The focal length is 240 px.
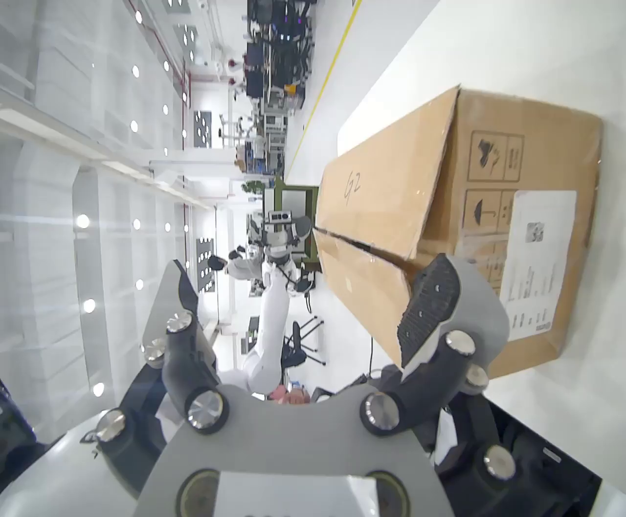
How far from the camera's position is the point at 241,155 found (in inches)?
226.35

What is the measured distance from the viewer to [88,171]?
13.486 ft

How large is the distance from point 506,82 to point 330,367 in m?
3.16

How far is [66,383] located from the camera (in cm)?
358.1

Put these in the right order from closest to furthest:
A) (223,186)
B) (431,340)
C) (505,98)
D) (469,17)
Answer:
1. (431,340)
2. (505,98)
3. (469,17)
4. (223,186)

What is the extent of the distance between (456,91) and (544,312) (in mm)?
209

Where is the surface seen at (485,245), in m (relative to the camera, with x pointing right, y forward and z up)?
(0.140, 0.174, 0.004)

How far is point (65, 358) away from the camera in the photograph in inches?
142.16

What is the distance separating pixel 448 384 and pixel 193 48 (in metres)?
8.00

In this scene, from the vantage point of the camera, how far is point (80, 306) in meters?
3.95

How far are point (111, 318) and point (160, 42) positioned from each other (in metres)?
6.37

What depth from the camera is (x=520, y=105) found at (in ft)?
0.51

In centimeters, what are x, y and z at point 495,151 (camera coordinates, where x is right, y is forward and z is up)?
(13.8, 16.0, 7.2)

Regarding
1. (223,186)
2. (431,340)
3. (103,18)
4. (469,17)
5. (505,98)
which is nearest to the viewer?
(431,340)

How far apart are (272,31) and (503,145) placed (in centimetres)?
520.6

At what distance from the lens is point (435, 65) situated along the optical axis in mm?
373

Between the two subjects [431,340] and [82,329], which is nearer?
[431,340]

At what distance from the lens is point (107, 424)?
0.06 m

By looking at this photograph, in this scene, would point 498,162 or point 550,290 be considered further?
point 550,290

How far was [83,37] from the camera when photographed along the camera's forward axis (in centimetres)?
345.2

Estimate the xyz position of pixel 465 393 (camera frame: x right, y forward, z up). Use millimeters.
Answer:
(49, 68, -44)

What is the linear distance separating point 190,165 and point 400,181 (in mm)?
6546

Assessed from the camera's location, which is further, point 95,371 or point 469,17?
point 95,371
